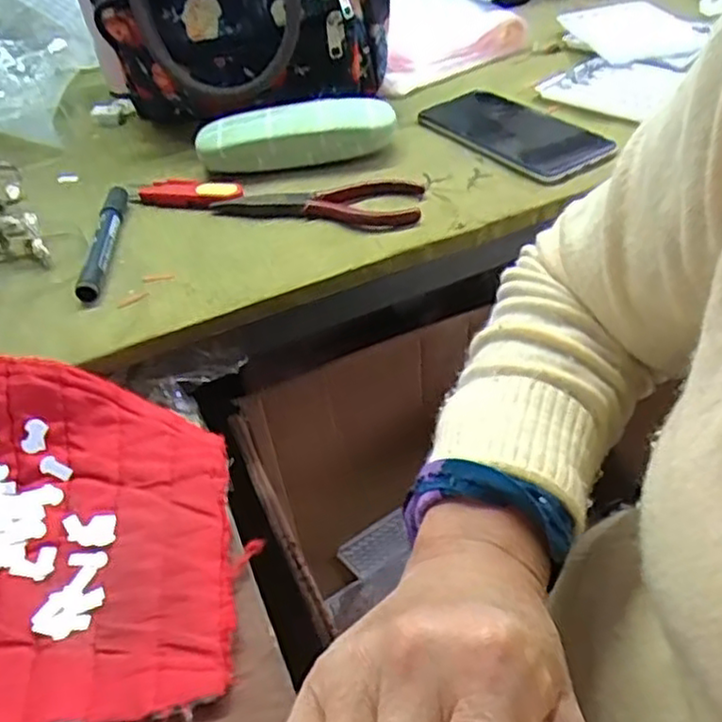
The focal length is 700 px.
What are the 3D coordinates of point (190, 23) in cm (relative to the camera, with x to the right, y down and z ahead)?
(-14.4, -28.5, 59.1)

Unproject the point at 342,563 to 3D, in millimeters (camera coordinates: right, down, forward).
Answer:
(-25, 280, 977)

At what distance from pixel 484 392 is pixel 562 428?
42mm

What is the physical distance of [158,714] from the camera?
0.961 ft

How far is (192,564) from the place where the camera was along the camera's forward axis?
1.134 ft

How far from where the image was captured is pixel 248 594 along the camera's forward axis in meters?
0.335

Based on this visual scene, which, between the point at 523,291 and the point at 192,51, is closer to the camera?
the point at 523,291

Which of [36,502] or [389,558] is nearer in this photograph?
[36,502]

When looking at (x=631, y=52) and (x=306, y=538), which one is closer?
(x=631, y=52)

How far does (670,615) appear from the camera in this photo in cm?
24.4

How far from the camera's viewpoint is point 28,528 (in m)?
0.366

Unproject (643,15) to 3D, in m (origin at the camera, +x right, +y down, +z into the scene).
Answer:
(0.285, -0.349, 0.707)

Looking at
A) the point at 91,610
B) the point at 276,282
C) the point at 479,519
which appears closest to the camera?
the point at 479,519

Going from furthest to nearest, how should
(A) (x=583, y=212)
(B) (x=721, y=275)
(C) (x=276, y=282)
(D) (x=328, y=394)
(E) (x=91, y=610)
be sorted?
(D) (x=328, y=394)
(C) (x=276, y=282)
(A) (x=583, y=212)
(E) (x=91, y=610)
(B) (x=721, y=275)

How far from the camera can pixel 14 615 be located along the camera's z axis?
33.1 centimetres

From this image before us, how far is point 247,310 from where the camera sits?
17.27 inches

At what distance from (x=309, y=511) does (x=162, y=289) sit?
48.2cm

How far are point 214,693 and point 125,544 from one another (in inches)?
3.73

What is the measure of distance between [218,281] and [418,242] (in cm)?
13.4

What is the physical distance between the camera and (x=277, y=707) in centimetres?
29.7

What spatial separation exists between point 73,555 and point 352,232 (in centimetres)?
26.6

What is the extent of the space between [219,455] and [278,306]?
0.343 ft

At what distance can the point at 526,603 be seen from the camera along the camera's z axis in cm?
23.4
